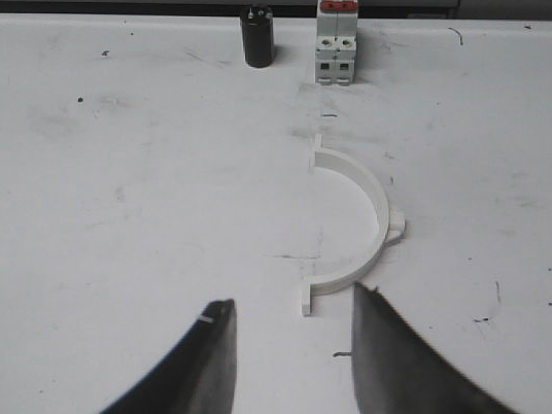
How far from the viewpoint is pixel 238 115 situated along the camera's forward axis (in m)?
0.46

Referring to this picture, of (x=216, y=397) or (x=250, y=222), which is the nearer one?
(x=216, y=397)

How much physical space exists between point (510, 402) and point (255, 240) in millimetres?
202

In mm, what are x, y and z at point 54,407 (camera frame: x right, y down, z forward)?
(-142, 128, 335)

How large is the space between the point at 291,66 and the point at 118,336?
292 millimetres

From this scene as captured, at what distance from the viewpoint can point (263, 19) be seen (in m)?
0.45

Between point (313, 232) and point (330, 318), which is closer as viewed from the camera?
point (330, 318)

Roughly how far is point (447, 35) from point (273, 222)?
0.901 ft

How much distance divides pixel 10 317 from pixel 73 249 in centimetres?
6.2

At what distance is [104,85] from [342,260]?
0.939ft

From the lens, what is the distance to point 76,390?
1.113 ft

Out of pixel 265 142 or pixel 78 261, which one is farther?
pixel 265 142

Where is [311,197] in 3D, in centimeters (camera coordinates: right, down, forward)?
(2.9, -0.8, 41.2)

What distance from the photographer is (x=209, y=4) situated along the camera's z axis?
54.1 cm

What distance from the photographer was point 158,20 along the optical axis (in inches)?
21.15

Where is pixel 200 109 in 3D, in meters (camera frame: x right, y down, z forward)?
(-0.070, -0.090, 0.468)

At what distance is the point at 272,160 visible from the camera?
43.3 centimetres

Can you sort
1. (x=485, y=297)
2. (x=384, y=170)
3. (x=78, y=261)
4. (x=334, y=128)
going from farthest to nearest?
(x=334, y=128), (x=384, y=170), (x=78, y=261), (x=485, y=297)

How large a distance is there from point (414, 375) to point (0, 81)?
1.736 ft

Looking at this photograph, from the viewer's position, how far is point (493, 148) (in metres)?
0.43

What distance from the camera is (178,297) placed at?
0.37 metres

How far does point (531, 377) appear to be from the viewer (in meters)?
0.33

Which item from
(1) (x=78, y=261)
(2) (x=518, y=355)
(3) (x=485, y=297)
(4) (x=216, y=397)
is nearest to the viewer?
(4) (x=216, y=397)
